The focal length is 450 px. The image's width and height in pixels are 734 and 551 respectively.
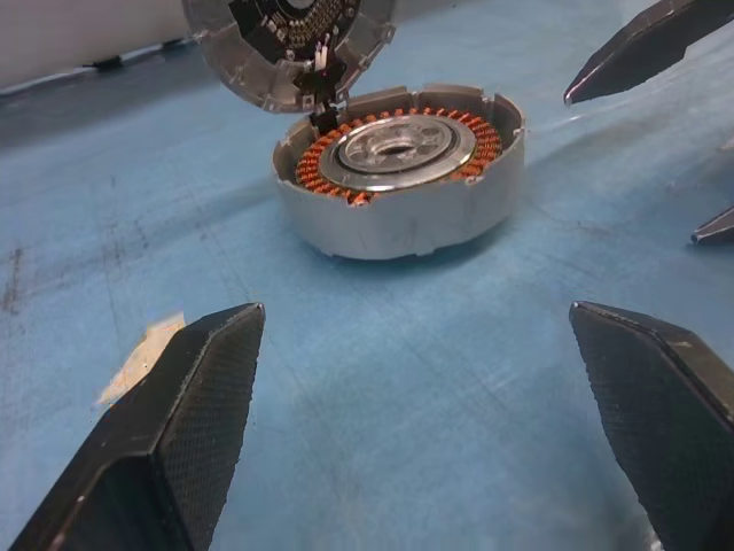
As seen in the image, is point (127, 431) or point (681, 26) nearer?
point (127, 431)

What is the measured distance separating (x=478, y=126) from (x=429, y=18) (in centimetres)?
31.6

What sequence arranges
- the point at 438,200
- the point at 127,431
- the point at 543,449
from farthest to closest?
the point at 438,200
the point at 543,449
the point at 127,431

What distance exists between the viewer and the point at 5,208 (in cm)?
24.8

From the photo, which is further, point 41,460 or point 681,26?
point 681,26

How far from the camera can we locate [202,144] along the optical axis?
0.274 metres

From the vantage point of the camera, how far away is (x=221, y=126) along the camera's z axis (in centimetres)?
29.2

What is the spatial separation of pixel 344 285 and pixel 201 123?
0.686 ft

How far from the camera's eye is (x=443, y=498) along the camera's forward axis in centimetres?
9.9

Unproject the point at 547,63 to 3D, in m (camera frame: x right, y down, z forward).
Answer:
(0.118, -0.141, 0.293)

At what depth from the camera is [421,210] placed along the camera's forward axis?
0.467 feet

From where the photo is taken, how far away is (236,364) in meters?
0.088

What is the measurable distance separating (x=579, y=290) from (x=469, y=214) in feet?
0.137

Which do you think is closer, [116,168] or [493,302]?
[493,302]

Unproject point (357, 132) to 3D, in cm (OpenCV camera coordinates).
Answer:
(-0.5, -6.1, 18.9)

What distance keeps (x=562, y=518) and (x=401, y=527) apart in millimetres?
34

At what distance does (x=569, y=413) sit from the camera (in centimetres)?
11.1

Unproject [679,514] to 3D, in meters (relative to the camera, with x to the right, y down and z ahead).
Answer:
(0.047, 0.036, 0.068)

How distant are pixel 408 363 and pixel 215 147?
20.0 centimetres

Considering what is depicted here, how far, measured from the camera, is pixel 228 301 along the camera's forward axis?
0.159m

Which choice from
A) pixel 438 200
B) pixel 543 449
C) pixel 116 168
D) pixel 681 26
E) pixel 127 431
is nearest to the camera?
pixel 127 431

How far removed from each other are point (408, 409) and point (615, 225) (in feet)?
0.339

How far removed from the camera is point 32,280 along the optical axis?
7.42 inches
